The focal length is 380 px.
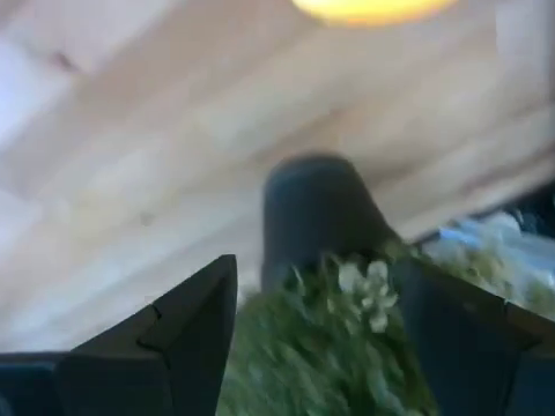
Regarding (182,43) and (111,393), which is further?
(182,43)

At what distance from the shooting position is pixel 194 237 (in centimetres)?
27.6

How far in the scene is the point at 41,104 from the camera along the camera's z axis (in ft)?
0.566

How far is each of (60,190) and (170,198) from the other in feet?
0.198

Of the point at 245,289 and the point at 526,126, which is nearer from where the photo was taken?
the point at 526,126

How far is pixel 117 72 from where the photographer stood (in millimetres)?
166

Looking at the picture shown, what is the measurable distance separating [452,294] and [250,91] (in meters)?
0.141

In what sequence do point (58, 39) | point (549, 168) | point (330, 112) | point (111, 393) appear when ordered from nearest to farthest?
point (111, 393) < point (58, 39) < point (330, 112) < point (549, 168)

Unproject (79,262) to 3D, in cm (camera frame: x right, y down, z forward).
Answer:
(-14.5, 4.0, 27.8)

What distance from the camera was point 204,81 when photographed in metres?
0.177

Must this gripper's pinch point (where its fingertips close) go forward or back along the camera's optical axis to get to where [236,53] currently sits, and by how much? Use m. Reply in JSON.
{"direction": "forward", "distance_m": 0.060}

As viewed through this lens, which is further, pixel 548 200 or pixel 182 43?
pixel 548 200

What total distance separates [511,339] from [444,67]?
170 millimetres

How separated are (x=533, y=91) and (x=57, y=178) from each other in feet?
0.907

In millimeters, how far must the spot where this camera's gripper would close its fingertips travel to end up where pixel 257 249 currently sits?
196

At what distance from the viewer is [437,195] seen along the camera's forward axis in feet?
0.923

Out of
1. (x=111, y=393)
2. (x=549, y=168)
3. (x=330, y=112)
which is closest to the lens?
(x=111, y=393)

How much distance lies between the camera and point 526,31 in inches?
7.17

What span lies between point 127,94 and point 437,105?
0.541 ft

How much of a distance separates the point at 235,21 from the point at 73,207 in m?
0.150

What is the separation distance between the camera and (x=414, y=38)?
176mm

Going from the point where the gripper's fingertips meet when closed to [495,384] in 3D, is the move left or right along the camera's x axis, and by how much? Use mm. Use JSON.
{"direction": "right", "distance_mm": 24}

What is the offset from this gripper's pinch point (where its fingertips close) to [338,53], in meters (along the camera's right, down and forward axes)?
(0.014, -0.092, 0.067)

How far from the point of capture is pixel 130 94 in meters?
0.176

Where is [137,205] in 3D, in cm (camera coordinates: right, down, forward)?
(-8.8, -0.2, 23.8)

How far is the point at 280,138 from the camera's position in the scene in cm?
21.2

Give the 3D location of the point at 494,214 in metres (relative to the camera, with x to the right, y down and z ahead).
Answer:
(0.188, 0.006, 0.316)
